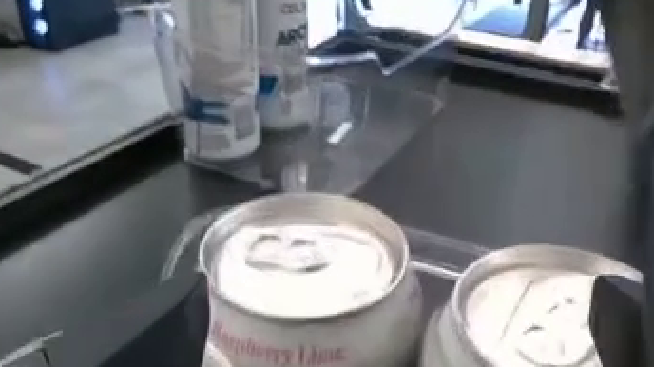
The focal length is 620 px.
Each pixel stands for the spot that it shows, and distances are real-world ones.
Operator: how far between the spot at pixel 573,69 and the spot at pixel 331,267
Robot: ~60.1 cm.
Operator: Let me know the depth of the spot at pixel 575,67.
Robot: ~68.0 cm.
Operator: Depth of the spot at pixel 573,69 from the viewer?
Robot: ~68.2 cm.
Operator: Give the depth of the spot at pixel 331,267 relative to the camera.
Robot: ~16.8 cm.
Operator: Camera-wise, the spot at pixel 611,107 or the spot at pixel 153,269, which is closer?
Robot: The spot at pixel 153,269.
